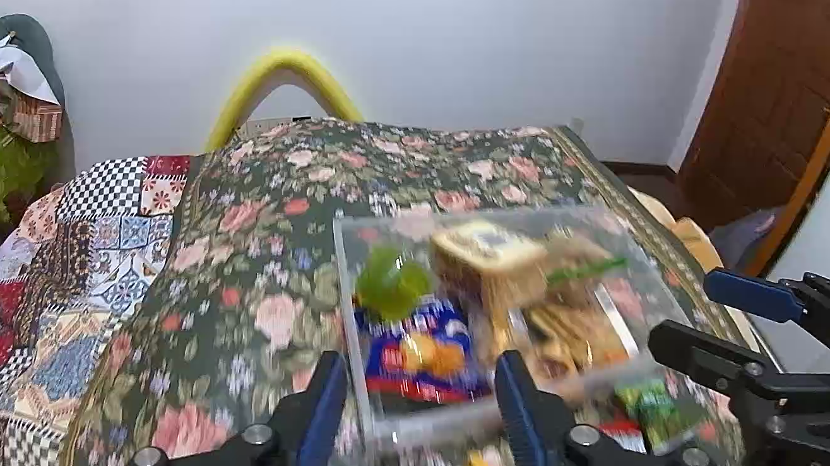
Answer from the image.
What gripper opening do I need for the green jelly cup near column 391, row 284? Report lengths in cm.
4.5 cm
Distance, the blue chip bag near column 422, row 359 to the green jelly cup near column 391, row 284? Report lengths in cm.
5.4 cm
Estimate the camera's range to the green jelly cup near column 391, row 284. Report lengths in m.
0.255 m
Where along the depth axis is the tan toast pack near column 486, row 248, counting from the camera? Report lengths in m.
0.266 m
